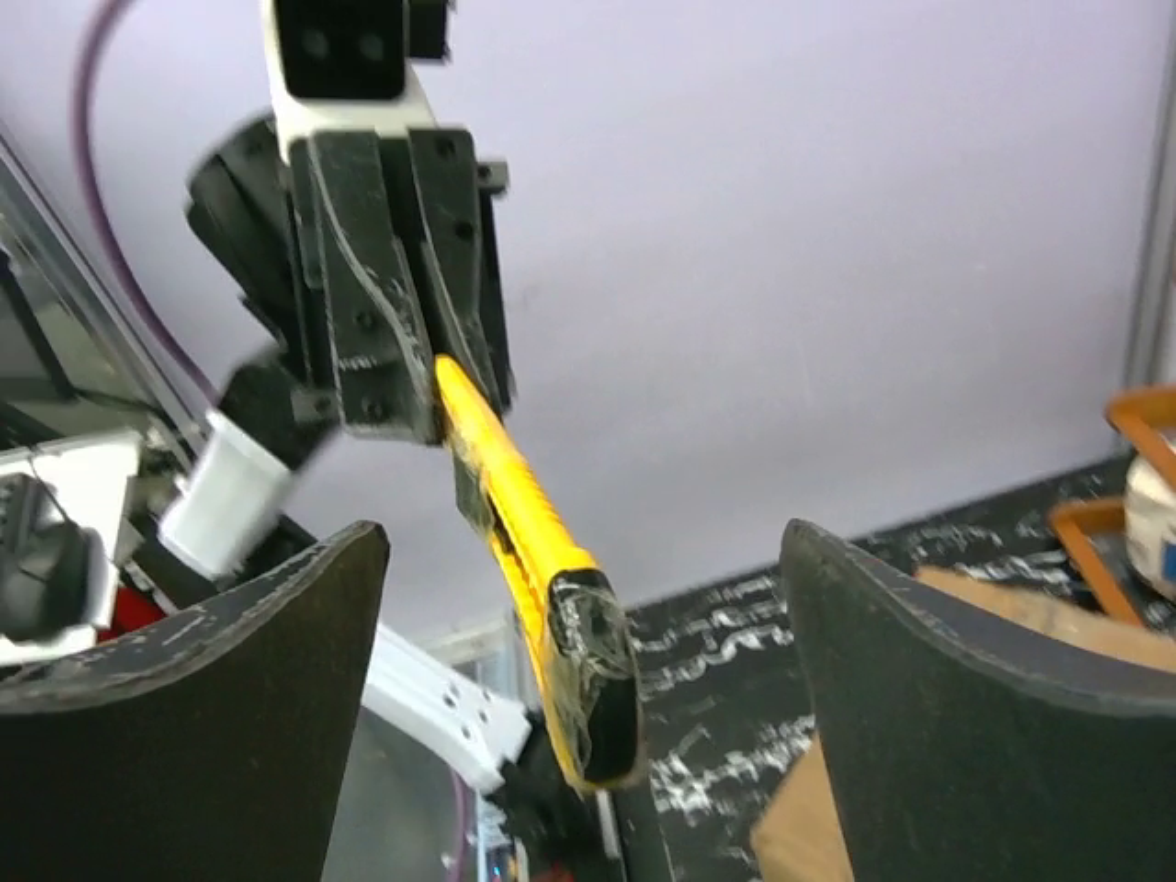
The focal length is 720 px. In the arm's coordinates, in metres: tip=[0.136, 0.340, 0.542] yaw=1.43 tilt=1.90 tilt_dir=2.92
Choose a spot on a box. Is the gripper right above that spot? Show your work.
Box: pixel (809, 827)
Where the gripper would land: below the image
Gap right in the image ≈ 0.043 m
Gap up in the image ≈ 0.132 m
Image right, in the arm's axes = (cos(yaw), sin(yaw)) = (cos(1.43), sin(1.43)) = (0.140, 0.990)
Image up, in the arm's axes = (-sin(yaw), cos(yaw)) = (-0.990, 0.140)
Move = gap right × image right + gap up × image up = 0.043 × (0.140, 0.990) + 0.132 × (-0.990, 0.140) = (-0.125, 0.061) m
New position = tip + move = (0.136, 0.340) + (-0.125, 0.061) = (0.011, 0.401) m
Distance to move = √((-0.125)² + 0.061²) = 0.139 m
Lined up (within 0.02 m)? 0.139 ≥ 0.02, so no
